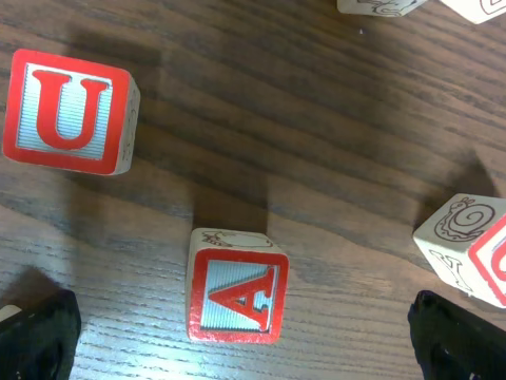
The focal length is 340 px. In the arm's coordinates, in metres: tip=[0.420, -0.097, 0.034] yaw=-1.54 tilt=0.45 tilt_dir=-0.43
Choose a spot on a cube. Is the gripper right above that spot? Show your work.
Cube: pixel (237, 263)
Going straight down, the gripper lands at: (231, 298)
Offset right in the picture: about 0.001 m
Offset up in the picture: about 0.011 m
Picture right, in the arm's axes = (cos(yaw), sin(yaw)) = (cos(-1.54), sin(-1.54)) = (0.031, -1.000)
Picture up, in the arm's axes = (-sin(yaw), cos(yaw)) = (1.000, 0.031)
Move = offset right * picture right + offset up * picture up = 0.001 * (0.031, -1.000) + 0.011 * (1.000, 0.031) = (0.011, -0.001) m
Goal = tip + move = (0.420, -0.097) + (0.011, -0.001) = (0.431, -0.098) m
Distance to move = sqrt(0.011^2 + (-0.001)^2) = 0.011 m
Lined up (within 0.02 m)? 0.011 < 0.02, so yes
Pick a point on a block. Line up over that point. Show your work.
Block: pixel (74, 96)
Going straight down, the gripper lands at: (231, 298)
Offset right in the picture: about -0.044 m
Offset up in the picture: about 0.059 m
Picture right, in the arm's axes = (cos(yaw), sin(yaw)) = (cos(-1.54), sin(-1.54)) = (0.031, -1.000)
Picture up, in the arm's axes = (-sin(yaw), cos(yaw)) = (1.000, 0.031)
Move = offset right * picture right + offset up * picture up = -0.044 * (0.031, -1.000) + 0.059 * (1.000, 0.031) = (0.058, 0.046) m
Goal = tip + move = (0.420, -0.097) + (0.058, 0.046) = (0.478, -0.051) m
Distance to move = sqrt(0.058^2 + 0.046^2) = 0.074 m
Lined up before moving (within 0.02 m)? 0.074 >= 0.02, so no
